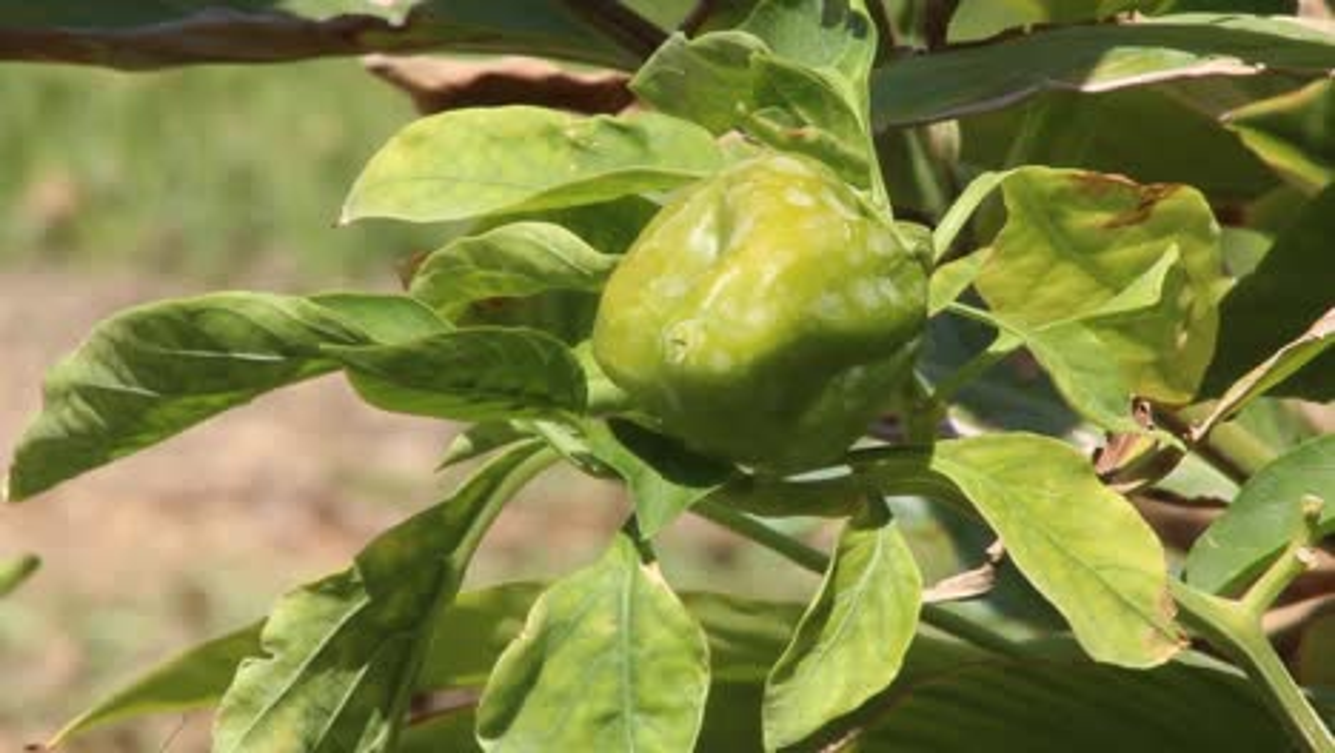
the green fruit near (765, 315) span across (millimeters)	69
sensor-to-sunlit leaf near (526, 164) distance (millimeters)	883
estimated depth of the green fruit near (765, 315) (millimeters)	833
